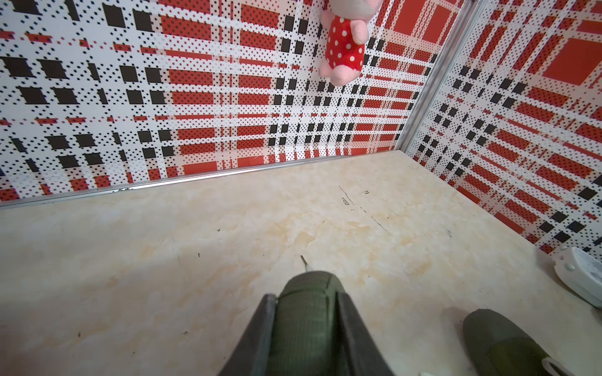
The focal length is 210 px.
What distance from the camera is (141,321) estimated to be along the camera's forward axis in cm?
23.3

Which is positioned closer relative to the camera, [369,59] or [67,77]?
[67,77]

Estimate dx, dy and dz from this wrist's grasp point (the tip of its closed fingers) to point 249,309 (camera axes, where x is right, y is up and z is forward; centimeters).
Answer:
(-6.9, -9.5, 17.0)

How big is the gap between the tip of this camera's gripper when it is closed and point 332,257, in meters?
0.263

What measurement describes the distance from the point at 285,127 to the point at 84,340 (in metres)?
0.458

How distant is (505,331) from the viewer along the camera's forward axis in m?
0.270

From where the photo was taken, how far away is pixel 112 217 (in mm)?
319

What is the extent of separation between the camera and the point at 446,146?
2.204ft

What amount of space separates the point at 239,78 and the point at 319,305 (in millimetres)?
421

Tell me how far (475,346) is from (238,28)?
55.3cm

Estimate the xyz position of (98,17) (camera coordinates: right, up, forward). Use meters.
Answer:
(-0.263, 0.202, 0.270)

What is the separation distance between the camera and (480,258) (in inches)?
16.51

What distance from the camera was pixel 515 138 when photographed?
53.6 centimetres

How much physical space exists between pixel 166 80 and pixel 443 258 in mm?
574

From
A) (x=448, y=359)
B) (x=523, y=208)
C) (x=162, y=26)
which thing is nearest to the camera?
(x=448, y=359)

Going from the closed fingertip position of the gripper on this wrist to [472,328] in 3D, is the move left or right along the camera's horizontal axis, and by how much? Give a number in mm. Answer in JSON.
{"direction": "right", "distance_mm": 224}

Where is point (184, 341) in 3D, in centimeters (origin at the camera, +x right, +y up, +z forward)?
(-12.9, -15.7, 22.8)

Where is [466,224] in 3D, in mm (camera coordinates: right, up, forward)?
(380, -84, 494)

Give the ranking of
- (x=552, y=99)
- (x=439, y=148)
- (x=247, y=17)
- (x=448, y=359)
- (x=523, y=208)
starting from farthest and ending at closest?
(x=439, y=148), (x=523, y=208), (x=552, y=99), (x=247, y=17), (x=448, y=359)

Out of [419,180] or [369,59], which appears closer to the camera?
[369,59]

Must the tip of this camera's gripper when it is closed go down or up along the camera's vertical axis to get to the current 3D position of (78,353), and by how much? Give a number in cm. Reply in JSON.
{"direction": "down", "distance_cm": 10.1}

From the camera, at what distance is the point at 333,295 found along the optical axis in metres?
0.084

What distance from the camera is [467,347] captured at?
0.281 metres

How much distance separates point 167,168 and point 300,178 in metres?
0.279

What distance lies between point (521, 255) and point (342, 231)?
15.85 inches

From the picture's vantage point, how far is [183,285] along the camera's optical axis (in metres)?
0.270

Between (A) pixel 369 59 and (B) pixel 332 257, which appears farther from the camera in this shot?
(A) pixel 369 59
